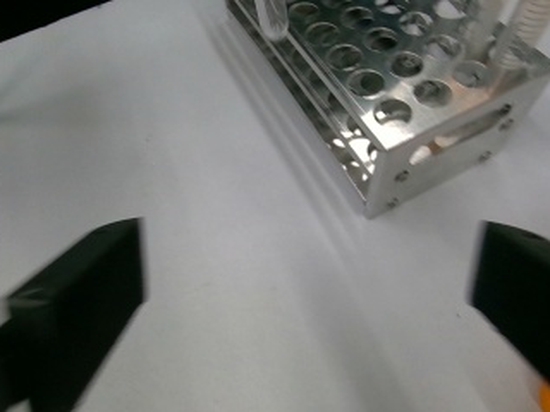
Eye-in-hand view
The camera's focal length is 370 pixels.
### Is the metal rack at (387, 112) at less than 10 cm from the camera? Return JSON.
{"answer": false}

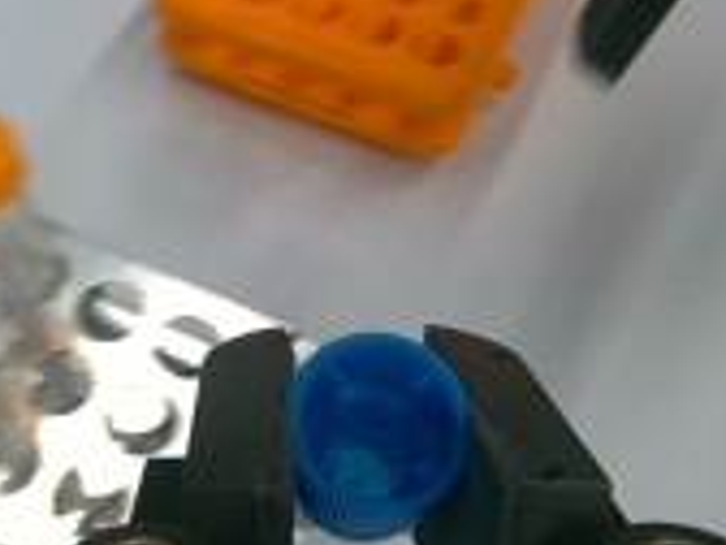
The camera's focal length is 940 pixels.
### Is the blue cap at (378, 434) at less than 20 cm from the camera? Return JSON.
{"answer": true}

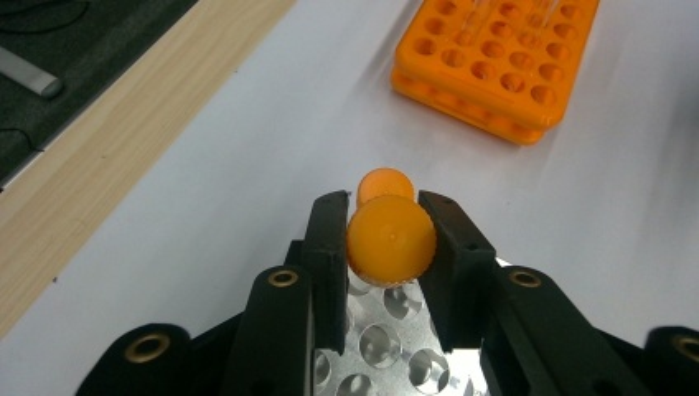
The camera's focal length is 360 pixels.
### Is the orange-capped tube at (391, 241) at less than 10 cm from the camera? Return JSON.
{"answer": true}

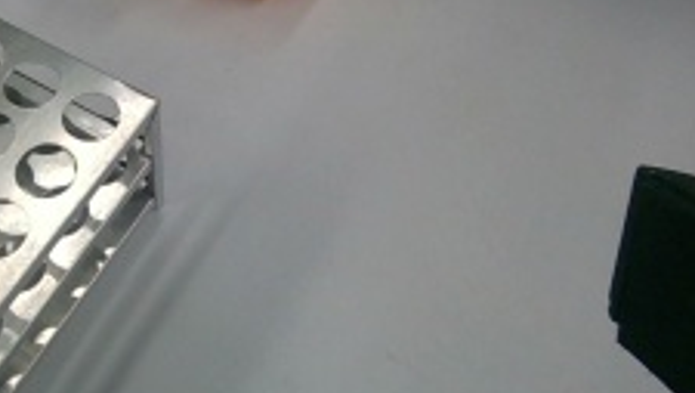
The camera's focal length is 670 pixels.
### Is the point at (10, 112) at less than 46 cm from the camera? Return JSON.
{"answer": true}

